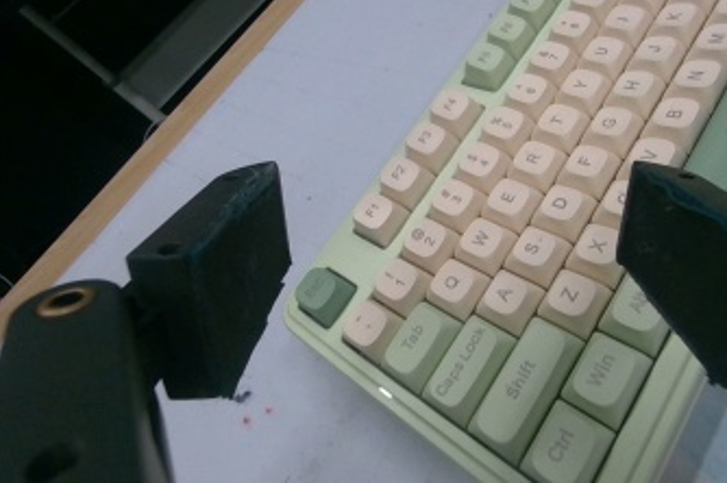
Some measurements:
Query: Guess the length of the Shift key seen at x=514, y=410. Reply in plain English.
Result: My estimate is 1.5 in.
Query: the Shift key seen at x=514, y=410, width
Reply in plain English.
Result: About 0.7 in, judging by the image.
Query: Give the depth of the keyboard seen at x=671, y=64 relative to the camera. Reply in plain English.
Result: That's 7.0 in.
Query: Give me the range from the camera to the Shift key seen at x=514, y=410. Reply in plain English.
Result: The camera is 5.4 in from the Shift key seen at x=514, y=410.
